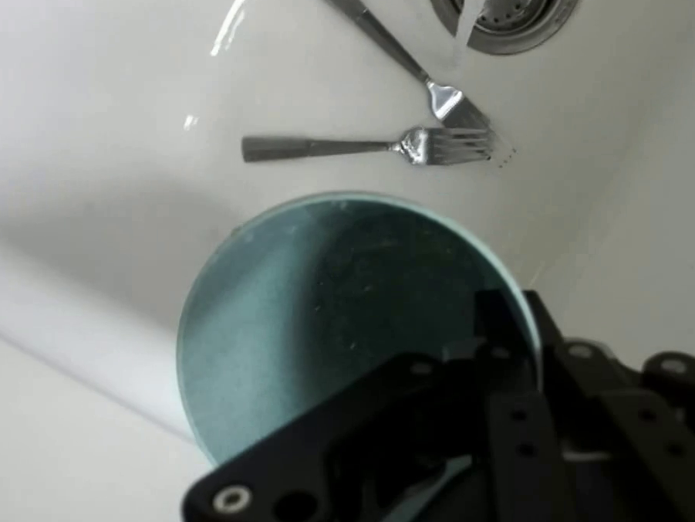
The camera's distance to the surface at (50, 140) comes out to 355 millimetres.
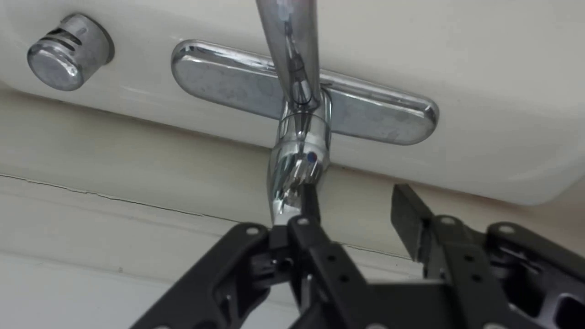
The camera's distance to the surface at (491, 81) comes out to 306 millimetres.
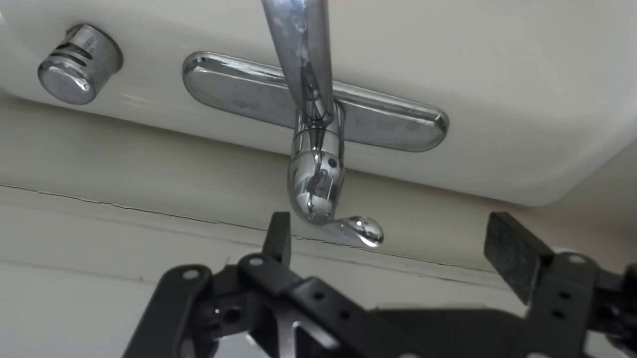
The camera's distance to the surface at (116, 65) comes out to 329 millimetres.
